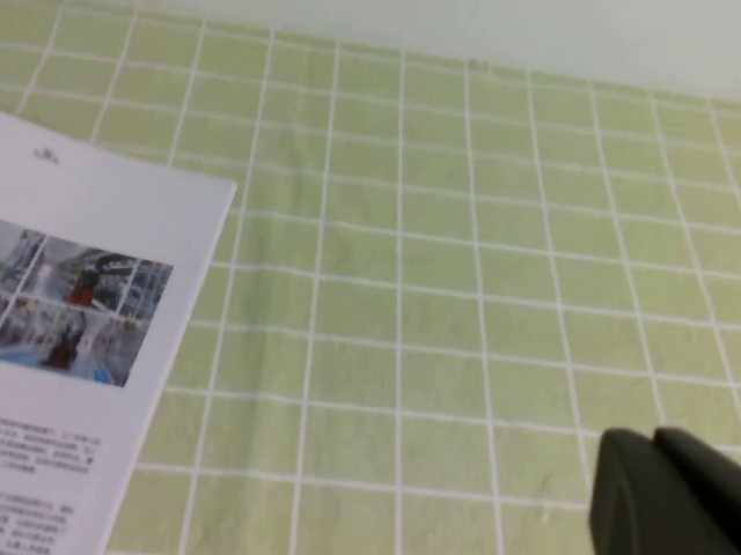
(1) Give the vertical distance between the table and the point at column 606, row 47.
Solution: 29 mm
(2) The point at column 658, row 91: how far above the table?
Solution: 0 mm
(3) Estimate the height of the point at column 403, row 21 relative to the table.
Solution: 24 mm
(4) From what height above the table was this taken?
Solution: 326 mm
